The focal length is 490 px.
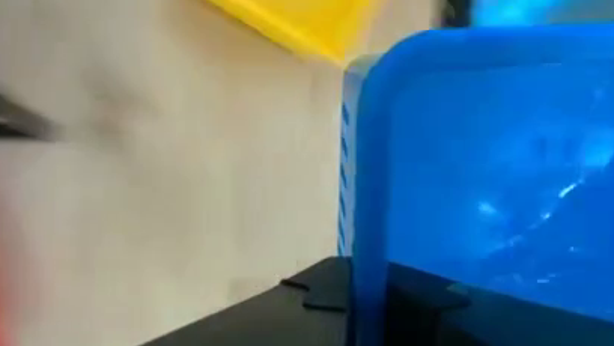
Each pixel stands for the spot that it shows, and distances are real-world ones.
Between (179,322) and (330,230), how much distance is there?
0.379 feet

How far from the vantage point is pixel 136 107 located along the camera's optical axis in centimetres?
29.0

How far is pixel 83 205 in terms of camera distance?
0.280 metres

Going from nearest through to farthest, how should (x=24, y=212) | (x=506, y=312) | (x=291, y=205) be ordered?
(x=506, y=312) < (x=24, y=212) < (x=291, y=205)

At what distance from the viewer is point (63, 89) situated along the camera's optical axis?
276mm

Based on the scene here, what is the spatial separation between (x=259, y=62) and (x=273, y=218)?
4.01 inches

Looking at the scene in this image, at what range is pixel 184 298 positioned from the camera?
30.0 centimetres

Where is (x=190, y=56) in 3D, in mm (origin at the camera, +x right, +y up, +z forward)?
(-72, 71, 302)

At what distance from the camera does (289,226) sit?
0.325 metres

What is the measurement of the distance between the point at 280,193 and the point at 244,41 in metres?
0.100

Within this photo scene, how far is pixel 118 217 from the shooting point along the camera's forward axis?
28.6 centimetres

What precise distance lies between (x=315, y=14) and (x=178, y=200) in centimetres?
15.0

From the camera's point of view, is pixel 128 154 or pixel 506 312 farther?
pixel 128 154

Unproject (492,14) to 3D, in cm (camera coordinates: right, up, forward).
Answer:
(14.5, 12.3, 38.7)

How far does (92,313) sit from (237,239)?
9.6cm

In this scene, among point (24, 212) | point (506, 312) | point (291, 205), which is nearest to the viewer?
point (506, 312)

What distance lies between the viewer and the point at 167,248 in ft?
0.973

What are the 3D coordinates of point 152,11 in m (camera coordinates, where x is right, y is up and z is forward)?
(-0.092, 0.096, 0.294)

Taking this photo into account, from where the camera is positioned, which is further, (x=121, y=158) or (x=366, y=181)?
(x=121, y=158)

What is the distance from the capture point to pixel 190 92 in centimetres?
30.1

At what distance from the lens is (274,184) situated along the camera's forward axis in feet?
1.055

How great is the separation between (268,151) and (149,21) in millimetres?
106

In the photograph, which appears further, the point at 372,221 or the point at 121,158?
the point at 121,158
